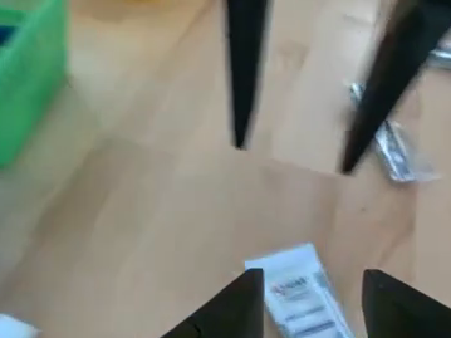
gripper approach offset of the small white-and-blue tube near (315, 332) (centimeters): 5.0
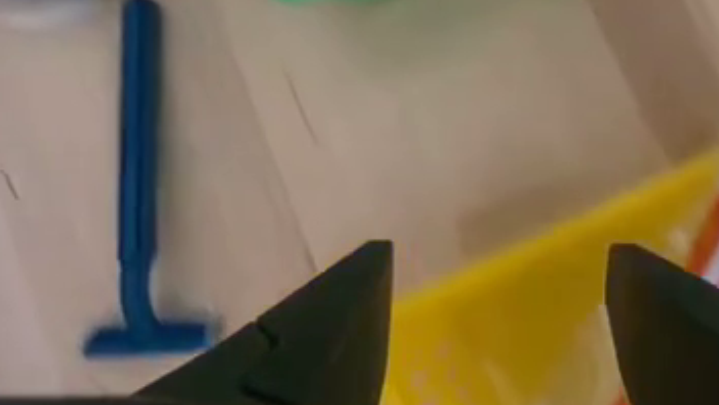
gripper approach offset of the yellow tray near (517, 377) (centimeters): 5.9
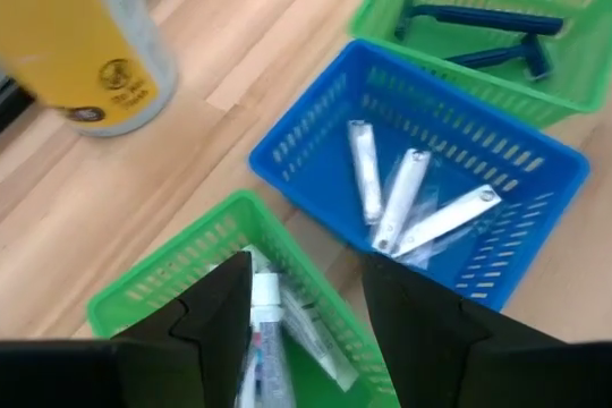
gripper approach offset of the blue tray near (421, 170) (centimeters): 14.6
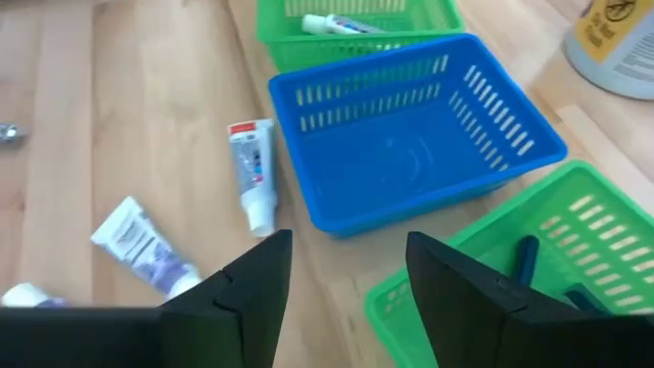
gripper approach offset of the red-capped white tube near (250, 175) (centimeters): 12.1
